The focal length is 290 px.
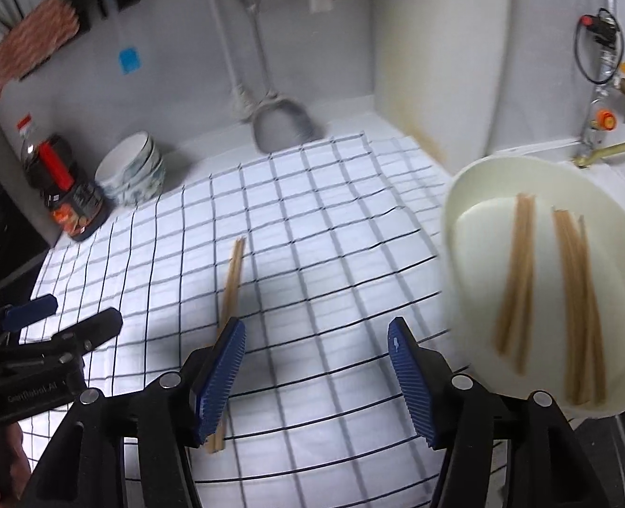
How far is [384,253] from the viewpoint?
0.303m

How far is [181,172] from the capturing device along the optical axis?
0.485 meters

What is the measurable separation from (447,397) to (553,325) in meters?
0.226

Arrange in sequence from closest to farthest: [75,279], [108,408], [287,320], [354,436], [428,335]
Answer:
1. [108,408]
2. [354,436]
3. [428,335]
4. [287,320]
5. [75,279]

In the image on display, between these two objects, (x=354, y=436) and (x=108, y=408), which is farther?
(x=354, y=436)

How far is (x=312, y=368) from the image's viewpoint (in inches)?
9.47

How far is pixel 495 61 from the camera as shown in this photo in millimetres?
211

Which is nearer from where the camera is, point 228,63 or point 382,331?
point 382,331

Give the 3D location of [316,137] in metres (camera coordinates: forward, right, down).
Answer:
(0.485, 0.008, -0.207)

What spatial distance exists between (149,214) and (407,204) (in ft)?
1.216

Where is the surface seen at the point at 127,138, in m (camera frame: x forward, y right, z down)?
(0.407, -0.328, -0.204)

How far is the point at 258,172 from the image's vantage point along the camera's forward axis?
0.406 metres

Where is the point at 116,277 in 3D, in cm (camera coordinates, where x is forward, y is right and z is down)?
(34.4, -27.8, 3.3)

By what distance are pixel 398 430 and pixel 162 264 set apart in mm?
330

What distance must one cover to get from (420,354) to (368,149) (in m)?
0.369

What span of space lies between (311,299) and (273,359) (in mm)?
71

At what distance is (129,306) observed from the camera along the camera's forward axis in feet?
1.015

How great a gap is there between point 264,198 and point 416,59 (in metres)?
0.302

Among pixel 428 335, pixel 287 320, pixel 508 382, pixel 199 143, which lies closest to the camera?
pixel 508 382

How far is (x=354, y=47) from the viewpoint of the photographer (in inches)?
16.47

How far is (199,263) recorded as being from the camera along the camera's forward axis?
0.336m

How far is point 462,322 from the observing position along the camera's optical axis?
17.6 cm
